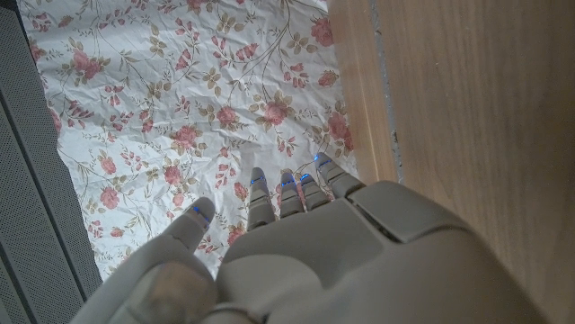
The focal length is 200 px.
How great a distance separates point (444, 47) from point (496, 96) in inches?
1.88

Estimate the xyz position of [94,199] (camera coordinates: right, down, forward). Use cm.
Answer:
(-55.7, 8.9, 59.5)

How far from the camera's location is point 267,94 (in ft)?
1.61

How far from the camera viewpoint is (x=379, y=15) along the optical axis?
0.21 m

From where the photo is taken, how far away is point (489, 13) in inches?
3.85

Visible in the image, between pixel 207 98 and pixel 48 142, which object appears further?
pixel 48 142

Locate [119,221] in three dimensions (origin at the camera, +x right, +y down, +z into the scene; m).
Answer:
(-0.478, 0.149, 0.590)

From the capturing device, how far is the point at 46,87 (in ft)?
1.90

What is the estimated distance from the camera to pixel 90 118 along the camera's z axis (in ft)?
1.81

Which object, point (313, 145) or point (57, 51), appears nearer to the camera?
point (313, 145)

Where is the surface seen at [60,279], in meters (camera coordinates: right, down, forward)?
(-1.157, 0.538, 1.049)

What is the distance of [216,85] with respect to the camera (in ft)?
1.68

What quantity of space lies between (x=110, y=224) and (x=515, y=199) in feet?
2.68

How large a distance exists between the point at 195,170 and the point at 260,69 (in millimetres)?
285

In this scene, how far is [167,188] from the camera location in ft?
1.78

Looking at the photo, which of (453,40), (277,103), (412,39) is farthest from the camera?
(277,103)

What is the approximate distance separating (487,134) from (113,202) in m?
0.78

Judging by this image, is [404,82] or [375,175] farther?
[375,175]

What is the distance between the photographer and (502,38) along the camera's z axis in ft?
0.31

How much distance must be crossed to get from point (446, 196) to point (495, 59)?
10.0 cm

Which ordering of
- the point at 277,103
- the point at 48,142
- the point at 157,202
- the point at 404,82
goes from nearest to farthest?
the point at 404,82
the point at 277,103
the point at 157,202
the point at 48,142

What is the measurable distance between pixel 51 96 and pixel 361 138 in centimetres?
84.4

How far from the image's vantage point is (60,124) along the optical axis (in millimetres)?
563
